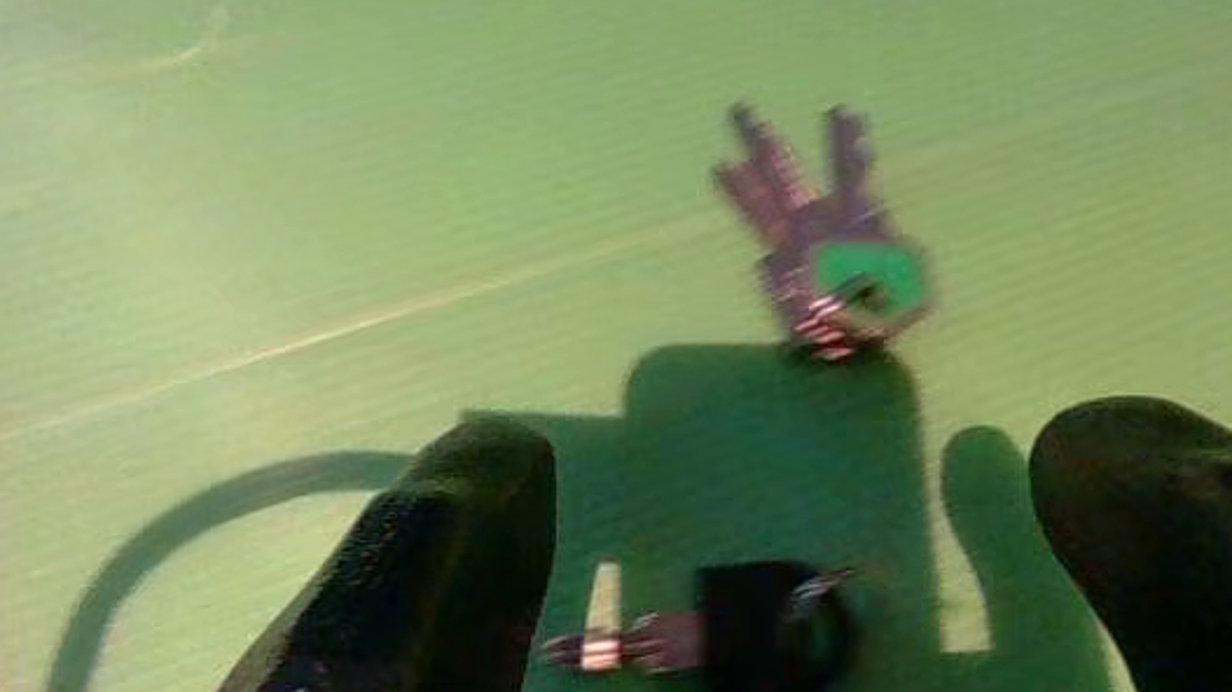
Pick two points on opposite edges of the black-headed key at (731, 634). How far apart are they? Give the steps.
Actual span ~ 4.2 cm
Edges: (545, 647), (853, 627)
Span in the image = sqrt((853 - 545)**2 + (647 - 627)**2) = 309 px
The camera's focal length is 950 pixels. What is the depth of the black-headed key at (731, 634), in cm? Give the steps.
Depth = focal length * actual span / span in the image = 950 * 4.2 / 309 = 12.9 cm
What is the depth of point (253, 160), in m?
0.153
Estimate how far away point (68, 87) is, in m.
0.156
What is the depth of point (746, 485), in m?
0.137
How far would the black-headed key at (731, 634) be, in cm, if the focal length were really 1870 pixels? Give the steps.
Depth = focal length * actual span / span in the image = 1870 * 4.2 / 309 = 25.4 cm
